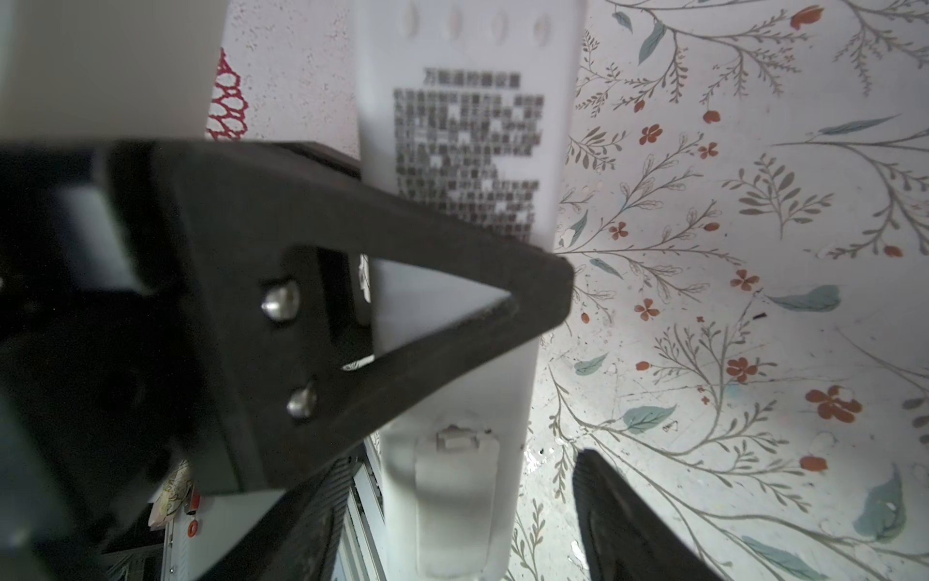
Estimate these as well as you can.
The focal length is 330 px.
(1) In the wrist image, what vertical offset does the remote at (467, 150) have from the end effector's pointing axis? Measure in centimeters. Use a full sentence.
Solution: In the gripper frame, the vertical correction needed to align with the remote at (467, 150) is 8.0 cm up.
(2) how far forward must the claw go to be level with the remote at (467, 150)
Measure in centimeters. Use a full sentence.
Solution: The approach-axis offset between the TCP and the remote at (467, 150) is 1.3 cm.
